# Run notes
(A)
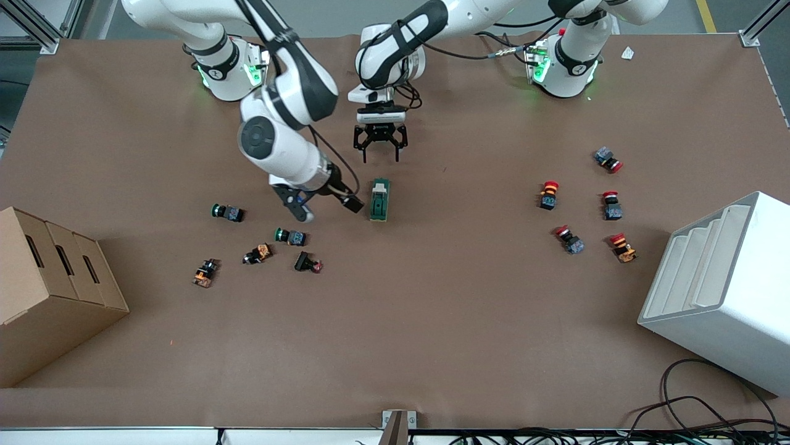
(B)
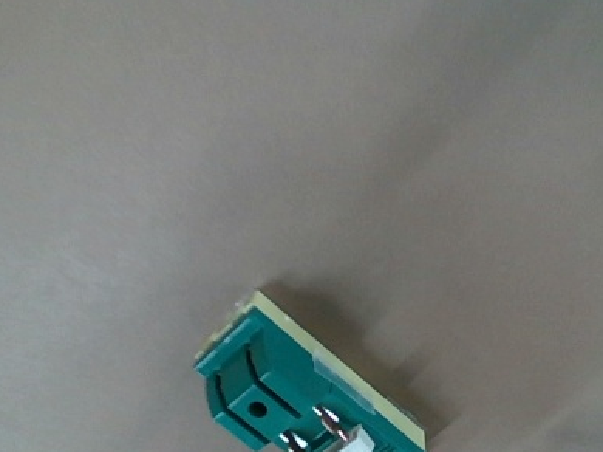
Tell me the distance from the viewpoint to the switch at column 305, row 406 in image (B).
Around 10.1 in.
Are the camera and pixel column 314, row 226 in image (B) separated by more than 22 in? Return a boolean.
False
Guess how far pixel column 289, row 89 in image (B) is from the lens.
Around 10.0 in.
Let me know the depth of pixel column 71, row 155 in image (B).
Around 10.8 in.
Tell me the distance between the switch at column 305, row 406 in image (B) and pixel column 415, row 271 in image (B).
Around 3.1 in.
